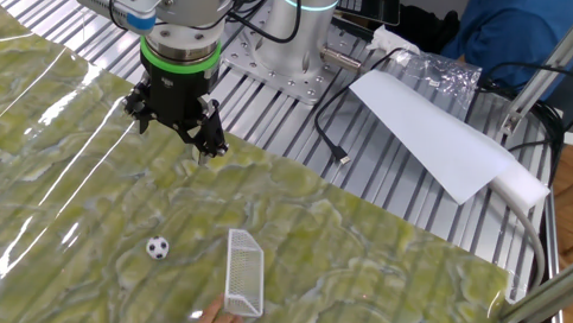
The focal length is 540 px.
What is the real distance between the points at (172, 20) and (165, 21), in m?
0.008
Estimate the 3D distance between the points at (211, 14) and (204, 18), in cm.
0.8
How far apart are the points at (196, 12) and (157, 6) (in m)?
0.038
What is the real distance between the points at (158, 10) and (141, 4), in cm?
2.6
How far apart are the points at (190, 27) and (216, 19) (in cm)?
2.8
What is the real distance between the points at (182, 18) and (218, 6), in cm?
3.7
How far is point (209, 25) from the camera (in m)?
0.528
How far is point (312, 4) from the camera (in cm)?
101.4
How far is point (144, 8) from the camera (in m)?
0.530
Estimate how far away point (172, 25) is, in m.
0.521
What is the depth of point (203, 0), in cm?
49.9
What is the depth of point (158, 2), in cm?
50.8
